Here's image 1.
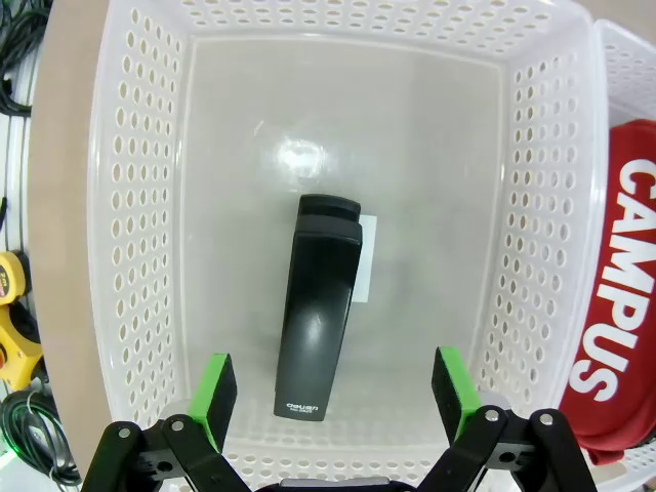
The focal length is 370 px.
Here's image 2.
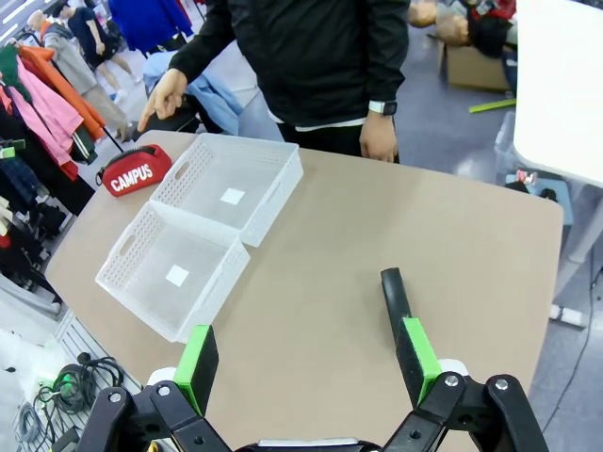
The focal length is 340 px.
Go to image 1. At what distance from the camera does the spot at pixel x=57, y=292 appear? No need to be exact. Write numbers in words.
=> two hundred twelve millimetres
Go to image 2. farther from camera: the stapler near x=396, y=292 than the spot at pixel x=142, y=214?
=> no
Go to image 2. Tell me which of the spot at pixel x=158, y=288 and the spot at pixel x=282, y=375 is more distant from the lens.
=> the spot at pixel x=158, y=288
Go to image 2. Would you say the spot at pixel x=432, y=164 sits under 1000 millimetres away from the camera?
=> no
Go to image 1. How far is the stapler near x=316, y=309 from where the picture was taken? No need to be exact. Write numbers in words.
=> one hundred sixty-five millimetres
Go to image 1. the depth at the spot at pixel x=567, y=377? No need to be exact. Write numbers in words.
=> one hundred forty-six millimetres
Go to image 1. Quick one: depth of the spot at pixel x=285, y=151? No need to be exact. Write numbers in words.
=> one hundred ninety-six millimetres
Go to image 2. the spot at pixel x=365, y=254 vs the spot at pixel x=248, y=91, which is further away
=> the spot at pixel x=248, y=91
